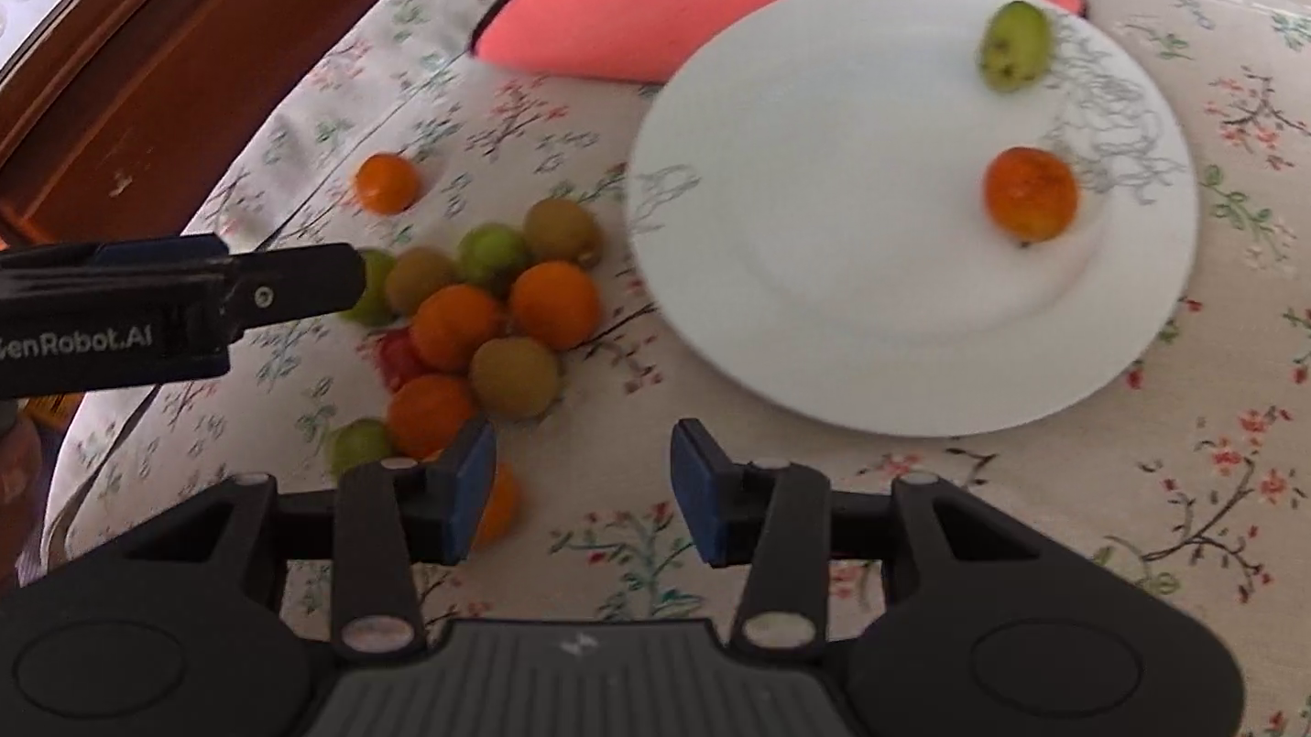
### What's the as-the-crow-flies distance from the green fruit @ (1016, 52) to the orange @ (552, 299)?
Approximately 7 inches

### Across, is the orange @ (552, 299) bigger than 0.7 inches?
Yes

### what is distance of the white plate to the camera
Approximately 8 inches

